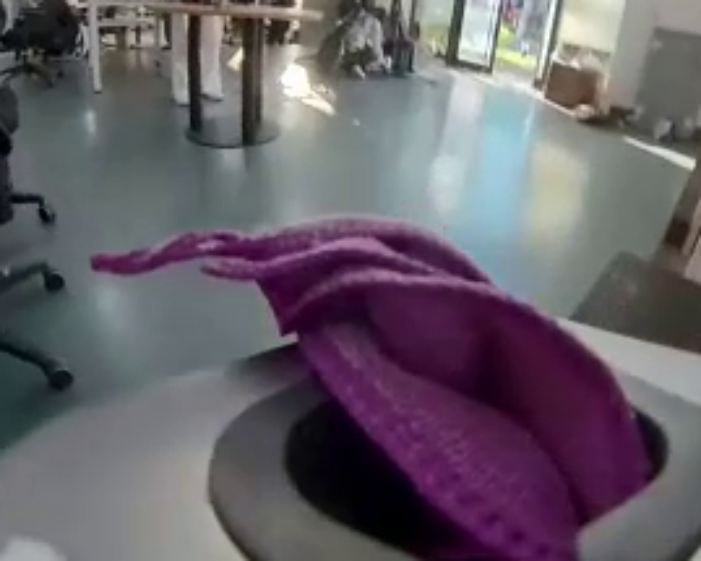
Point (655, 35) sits 7.9 feet from the camera.
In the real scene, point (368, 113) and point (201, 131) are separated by 3.9 feet, point to point.
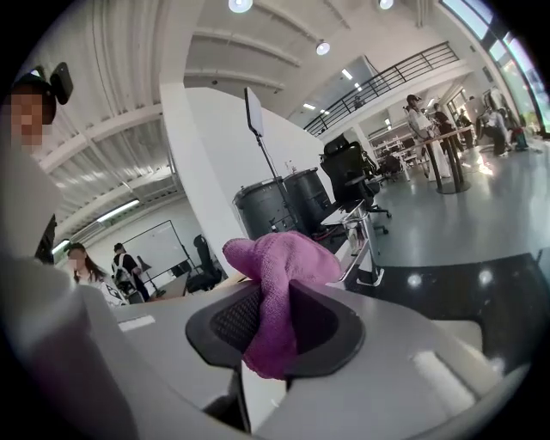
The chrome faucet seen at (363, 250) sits 0.6 feet from the camera.
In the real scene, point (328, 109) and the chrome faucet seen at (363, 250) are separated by 20.3 feet, point to point.
